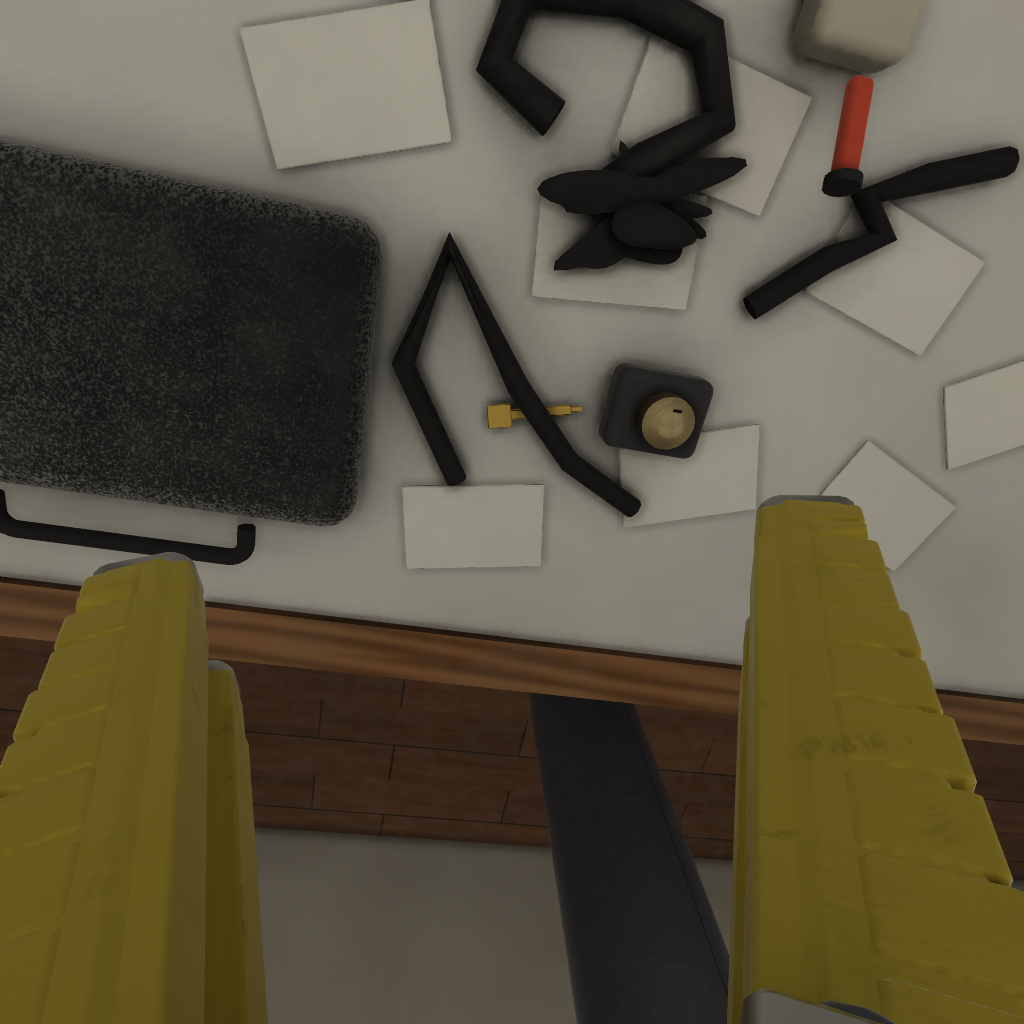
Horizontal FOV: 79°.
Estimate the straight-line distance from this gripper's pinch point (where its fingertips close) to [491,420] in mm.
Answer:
319

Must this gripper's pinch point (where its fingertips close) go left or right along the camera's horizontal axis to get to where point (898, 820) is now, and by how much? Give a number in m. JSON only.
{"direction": "right", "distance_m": 0.046}

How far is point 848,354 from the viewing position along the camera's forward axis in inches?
18.00

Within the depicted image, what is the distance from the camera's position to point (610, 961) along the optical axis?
0.529 metres

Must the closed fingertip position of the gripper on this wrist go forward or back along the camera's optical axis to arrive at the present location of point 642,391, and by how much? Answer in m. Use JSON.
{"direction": "forward", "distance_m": 0.274}

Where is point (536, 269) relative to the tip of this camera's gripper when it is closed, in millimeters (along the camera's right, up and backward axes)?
(23, 185, -269)

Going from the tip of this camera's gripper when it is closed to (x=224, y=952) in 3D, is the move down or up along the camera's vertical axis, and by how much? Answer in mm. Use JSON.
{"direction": "down", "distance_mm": 41}

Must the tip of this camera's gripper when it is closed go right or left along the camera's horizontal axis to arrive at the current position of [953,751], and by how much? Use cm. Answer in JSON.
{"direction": "right", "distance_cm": 5.7}

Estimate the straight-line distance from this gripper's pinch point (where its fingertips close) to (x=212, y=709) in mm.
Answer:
63

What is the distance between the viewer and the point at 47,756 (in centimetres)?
8.1

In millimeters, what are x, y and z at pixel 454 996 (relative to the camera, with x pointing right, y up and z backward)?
(-125, -1051, -1335)

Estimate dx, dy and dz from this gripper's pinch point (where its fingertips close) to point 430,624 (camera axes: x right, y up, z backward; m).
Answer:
(-0.063, -0.074, -0.379)

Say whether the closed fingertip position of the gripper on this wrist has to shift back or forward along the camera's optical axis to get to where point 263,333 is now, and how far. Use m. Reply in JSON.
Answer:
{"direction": "forward", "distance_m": 0.232}

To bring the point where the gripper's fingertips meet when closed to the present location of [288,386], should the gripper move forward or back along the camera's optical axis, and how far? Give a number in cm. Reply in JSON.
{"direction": "forward", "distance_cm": 24.6}

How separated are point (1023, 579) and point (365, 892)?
1526 millimetres

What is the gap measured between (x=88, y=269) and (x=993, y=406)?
2.084 feet

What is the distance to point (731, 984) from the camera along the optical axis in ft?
0.269

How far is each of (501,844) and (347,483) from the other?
158.1cm

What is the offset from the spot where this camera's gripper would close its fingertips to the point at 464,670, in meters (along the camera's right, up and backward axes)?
(-0.035, -0.117, -0.391)

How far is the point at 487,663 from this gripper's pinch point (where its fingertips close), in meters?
0.406
